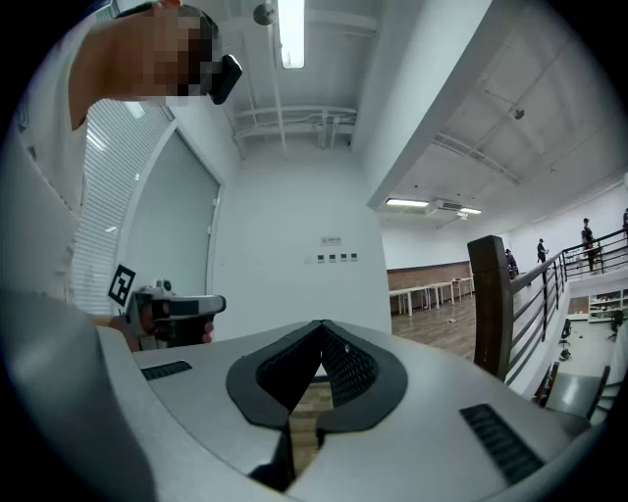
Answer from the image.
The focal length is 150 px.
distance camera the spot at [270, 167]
It's about 206.8 centimetres away.

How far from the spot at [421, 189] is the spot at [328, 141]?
329.6 centimetres

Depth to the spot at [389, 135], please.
Roughly 124.4 centimetres from the viewpoint.

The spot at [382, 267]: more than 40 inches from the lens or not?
Yes.

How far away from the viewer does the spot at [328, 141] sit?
I'd say 228.3 centimetres.

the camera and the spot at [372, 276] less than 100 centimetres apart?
No.

